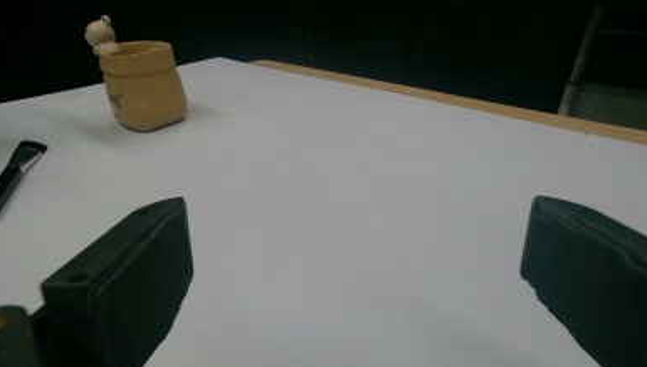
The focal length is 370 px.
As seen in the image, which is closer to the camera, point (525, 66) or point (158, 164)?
point (158, 164)

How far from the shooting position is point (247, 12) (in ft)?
4.303

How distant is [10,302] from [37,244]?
49 millimetres

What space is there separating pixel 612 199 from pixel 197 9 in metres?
1.197

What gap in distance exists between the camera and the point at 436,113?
405 millimetres

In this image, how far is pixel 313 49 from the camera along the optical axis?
1567 millimetres

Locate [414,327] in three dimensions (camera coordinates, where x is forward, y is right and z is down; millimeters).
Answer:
(168, 42, 67)

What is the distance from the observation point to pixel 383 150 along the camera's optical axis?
1.076 feet

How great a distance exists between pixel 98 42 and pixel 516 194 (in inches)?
15.87

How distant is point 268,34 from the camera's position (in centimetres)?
141.9

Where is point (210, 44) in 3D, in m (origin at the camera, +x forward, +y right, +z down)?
(1.214, -0.374, -0.461)

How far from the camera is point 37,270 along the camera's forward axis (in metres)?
0.205

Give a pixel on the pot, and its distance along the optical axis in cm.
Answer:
(142, 85), 35.9 cm

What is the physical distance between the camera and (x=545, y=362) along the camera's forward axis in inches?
5.96

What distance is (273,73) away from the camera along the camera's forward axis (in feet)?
1.889

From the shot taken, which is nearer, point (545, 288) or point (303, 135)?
point (545, 288)

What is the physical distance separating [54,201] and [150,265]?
0.257 m

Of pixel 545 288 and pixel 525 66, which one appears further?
pixel 525 66
